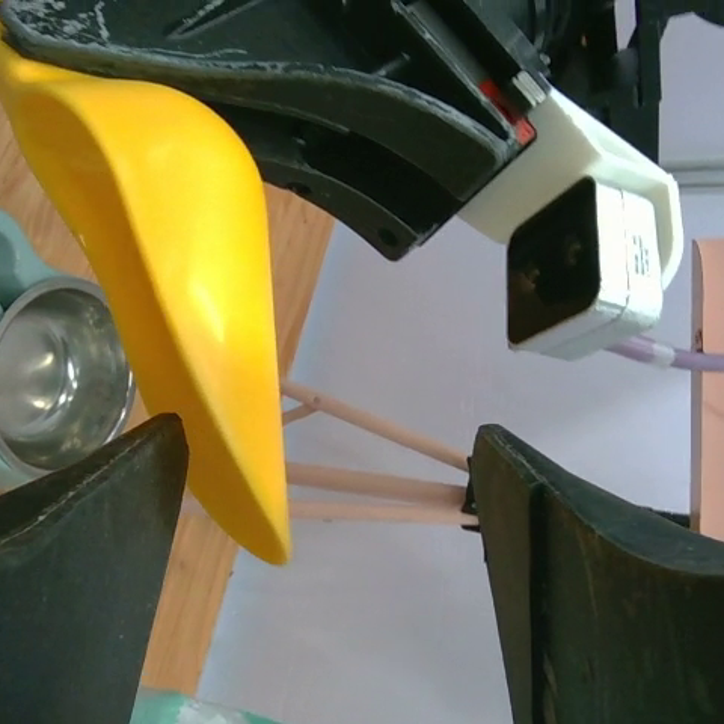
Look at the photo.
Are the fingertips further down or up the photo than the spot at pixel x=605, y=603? up
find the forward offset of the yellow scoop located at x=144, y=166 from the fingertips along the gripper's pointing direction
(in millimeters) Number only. 29
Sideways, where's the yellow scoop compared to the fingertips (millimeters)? 35 left
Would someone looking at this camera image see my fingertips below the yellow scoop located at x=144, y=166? yes
